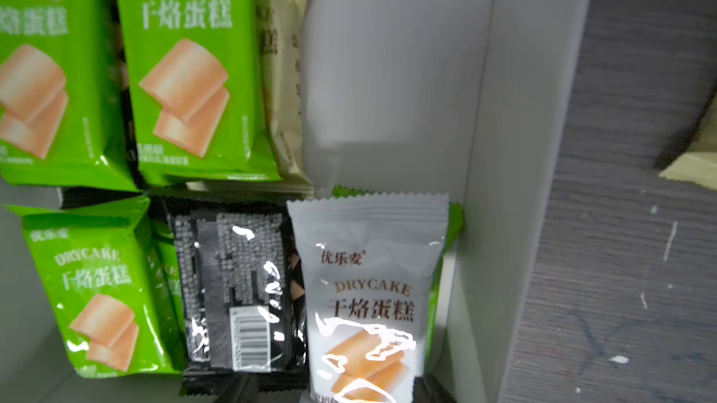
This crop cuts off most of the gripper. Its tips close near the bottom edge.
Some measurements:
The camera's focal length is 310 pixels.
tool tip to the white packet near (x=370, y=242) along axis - 2.8 cm
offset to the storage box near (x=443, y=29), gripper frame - right: 3.5 cm / up: 9.3 cm / forward: 6.8 cm
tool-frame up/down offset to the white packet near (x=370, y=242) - up: 3.1 cm
